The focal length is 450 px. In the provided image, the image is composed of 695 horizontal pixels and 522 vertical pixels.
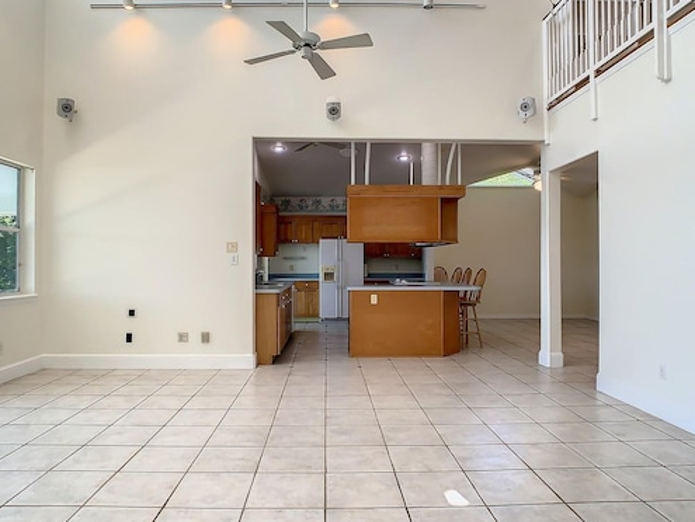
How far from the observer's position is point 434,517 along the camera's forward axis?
1.97 m

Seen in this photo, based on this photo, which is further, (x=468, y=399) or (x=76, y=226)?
(x=76, y=226)

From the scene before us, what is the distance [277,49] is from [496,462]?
4509 mm

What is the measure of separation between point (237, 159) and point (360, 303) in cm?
223

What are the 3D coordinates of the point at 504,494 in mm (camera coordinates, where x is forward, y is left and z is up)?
(2173, -764, -1137)

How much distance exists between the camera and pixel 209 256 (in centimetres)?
488

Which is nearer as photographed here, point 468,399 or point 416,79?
point 468,399

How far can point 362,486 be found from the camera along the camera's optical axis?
2.26 m

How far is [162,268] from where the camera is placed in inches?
192

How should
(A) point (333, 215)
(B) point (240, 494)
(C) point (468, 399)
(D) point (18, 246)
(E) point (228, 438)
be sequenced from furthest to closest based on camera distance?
(A) point (333, 215) → (D) point (18, 246) → (C) point (468, 399) → (E) point (228, 438) → (B) point (240, 494)

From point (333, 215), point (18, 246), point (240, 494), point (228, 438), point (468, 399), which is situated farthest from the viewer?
point (333, 215)

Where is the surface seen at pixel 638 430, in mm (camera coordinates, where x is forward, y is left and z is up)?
(3027, -1973, -1149)

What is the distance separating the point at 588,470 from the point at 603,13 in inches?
152

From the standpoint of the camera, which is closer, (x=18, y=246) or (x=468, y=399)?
(x=468, y=399)

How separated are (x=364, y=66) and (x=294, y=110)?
907 millimetres

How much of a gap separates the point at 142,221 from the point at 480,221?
6.98m

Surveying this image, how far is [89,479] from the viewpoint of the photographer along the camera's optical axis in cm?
235

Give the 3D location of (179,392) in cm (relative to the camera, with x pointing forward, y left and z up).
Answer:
(400, 149, -117)

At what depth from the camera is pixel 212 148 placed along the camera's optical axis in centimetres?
489

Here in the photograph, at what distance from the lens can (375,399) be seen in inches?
149

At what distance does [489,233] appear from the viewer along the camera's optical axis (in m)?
9.64

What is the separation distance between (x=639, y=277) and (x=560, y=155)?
1.76 m

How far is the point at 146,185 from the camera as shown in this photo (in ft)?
16.0
